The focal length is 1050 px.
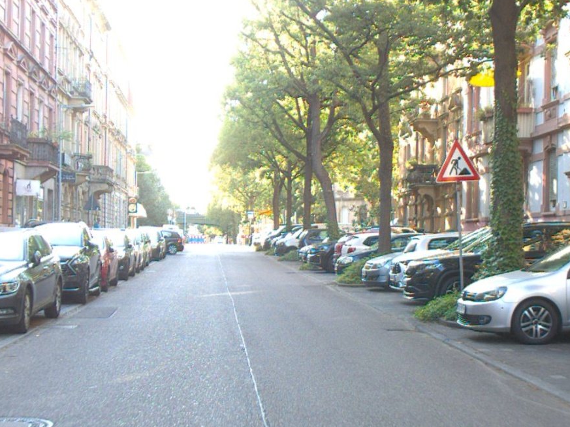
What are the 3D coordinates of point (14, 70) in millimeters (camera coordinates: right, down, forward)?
(-10946, -5535, 42642)

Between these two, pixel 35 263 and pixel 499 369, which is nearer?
pixel 499 369

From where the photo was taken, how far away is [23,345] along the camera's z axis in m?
13.8

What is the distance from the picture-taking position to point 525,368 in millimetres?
12024

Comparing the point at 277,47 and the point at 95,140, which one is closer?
the point at 277,47

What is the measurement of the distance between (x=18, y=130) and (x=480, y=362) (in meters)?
28.6

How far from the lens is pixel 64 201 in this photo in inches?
2296

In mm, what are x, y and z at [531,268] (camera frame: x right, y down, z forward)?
(3726, 789, 15975)

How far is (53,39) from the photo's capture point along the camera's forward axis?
174 feet

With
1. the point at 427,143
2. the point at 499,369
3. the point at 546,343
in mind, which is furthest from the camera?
the point at 427,143

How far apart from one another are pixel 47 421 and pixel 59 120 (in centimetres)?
4890

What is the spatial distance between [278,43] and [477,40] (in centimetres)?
1768

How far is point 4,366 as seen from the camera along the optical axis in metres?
11.5

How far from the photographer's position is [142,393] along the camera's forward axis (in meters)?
9.65

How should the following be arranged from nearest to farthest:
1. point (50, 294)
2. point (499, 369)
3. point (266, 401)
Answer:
point (266, 401), point (499, 369), point (50, 294)

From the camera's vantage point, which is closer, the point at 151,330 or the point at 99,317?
the point at 151,330

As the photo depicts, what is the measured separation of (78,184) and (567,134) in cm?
3161

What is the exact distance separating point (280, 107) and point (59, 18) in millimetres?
12222

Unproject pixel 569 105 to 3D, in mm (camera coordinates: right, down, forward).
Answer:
(9449, -3428, 35210)

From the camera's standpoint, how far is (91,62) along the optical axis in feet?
223

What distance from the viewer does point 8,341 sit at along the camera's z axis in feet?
46.1

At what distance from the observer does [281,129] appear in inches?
2527

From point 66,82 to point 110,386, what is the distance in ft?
162
